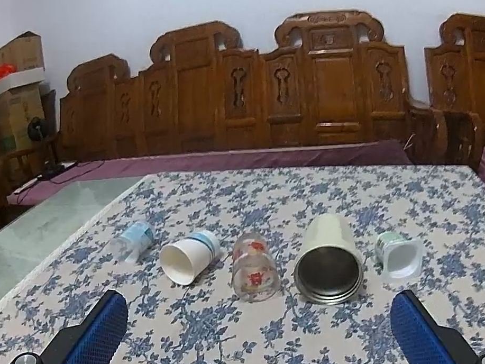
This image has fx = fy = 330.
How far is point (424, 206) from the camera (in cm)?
62.6
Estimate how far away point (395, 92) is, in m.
1.352
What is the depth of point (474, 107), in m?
1.260
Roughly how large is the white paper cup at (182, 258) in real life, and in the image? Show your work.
Actual size: about 10.0 cm
Opposite edges: (166, 274), (211, 233)
Size in pixels = sqrt((211 - 166)^2 + (274 - 233)^2) = 61 px
